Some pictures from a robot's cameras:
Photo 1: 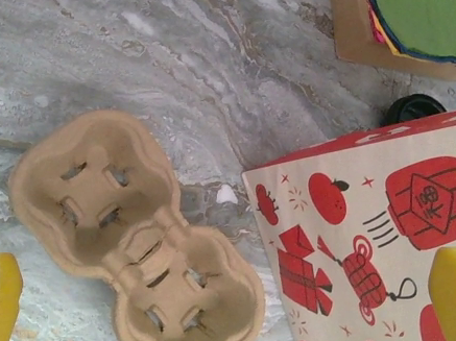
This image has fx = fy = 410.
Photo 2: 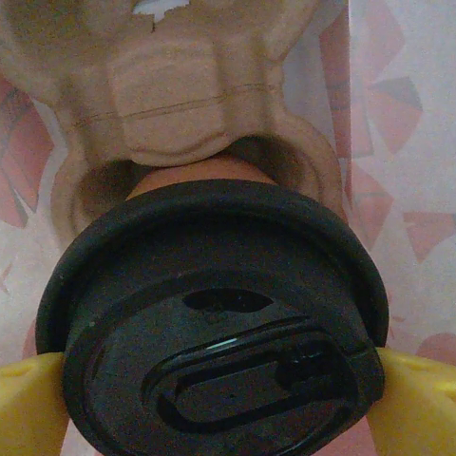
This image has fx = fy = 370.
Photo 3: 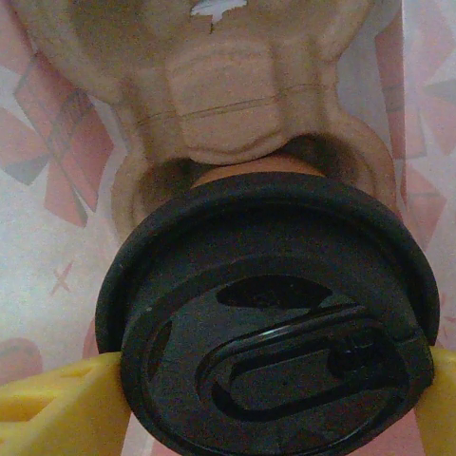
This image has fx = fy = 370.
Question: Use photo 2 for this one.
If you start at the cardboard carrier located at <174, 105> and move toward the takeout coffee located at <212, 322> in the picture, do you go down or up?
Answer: down

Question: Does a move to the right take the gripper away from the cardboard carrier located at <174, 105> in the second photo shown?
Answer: Yes

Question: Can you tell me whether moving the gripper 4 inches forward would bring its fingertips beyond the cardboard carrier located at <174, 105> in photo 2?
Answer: Yes

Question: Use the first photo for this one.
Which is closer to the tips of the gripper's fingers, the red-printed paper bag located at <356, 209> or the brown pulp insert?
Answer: red-printed paper bag

